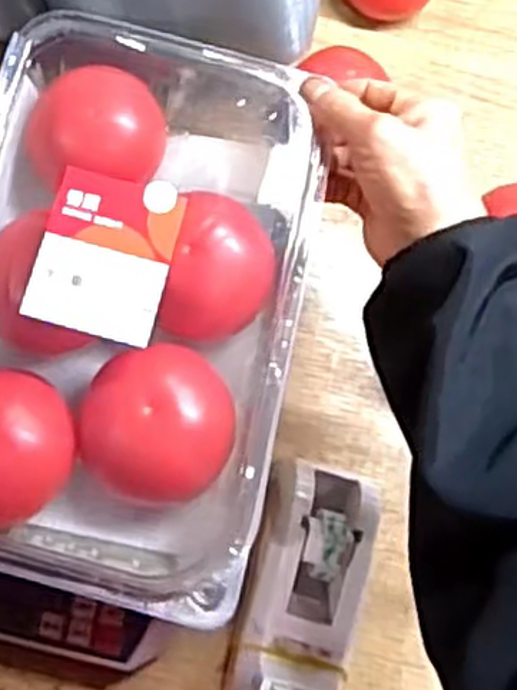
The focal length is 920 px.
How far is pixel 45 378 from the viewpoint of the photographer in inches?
18.71

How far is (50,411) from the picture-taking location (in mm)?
448

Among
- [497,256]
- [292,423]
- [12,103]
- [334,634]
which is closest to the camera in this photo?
[497,256]

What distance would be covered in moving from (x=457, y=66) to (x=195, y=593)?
458 mm

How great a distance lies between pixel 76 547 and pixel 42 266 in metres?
0.147

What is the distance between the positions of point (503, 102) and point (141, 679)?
0.471 meters

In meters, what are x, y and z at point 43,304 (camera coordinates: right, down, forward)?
(-0.099, -0.019, 0.416)

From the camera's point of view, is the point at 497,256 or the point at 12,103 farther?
the point at 12,103

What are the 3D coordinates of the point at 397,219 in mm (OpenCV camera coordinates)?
(65, -59, 436)

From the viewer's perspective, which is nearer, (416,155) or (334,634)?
(416,155)

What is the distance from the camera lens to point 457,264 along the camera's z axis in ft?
1.316

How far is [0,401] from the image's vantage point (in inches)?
17.13

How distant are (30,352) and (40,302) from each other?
0.204 ft

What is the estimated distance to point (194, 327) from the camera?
0.464 metres

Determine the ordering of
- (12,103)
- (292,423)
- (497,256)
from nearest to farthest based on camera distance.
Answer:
1. (497,256)
2. (12,103)
3. (292,423)

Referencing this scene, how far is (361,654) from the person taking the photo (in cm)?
59.0

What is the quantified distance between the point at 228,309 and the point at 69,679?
248mm

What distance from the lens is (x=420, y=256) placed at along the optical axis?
421 mm

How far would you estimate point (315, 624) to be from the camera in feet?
1.748

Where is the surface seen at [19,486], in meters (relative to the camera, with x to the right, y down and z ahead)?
(-0.114, 0.066, 0.442)

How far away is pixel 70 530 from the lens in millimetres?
476

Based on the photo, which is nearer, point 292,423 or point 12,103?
point 12,103

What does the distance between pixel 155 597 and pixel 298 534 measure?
130 mm
